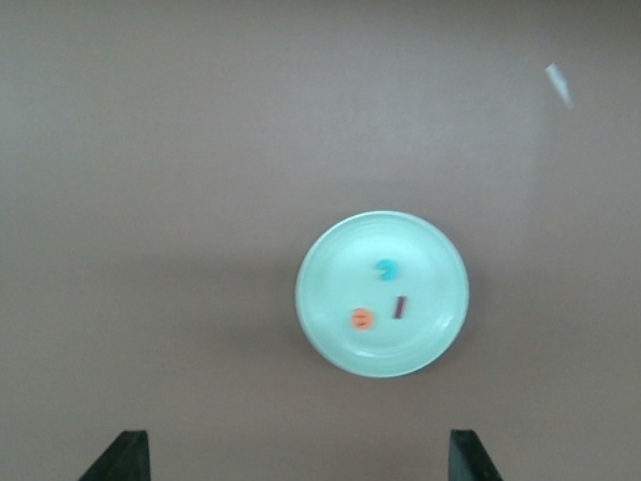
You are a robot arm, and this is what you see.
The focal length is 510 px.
Estimate depth: point (515,286).
(a) 60.2 cm
(b) 20.0 cm
(c) 11.5 cm
(d) 34.7 cm
a
Kindly provide the distance between point (223,165) and point (539,169).
(a) 37.2 cm
(b) 8.0 cm
(c) 80.3 cm
(d) 17.2 cm
a
Compute the depth of point (223,165) in camera coordinates.
(a) 61.2 cm
(b) 119.5 cm
a
How far away does point (608,260) sit from the point where this was shot?
(a) 59.0 cm
(b) 92.0 cm
a
Compute the depth of point (24,459) in camera coordinates.
(a) 67.6 cm
(b) 140.3 cm
a
Looking at this photo, what's the depth of point (523,463)?
(a) 17.0 cm
(b) 62.5 cm
(c) 32.6 cm
b
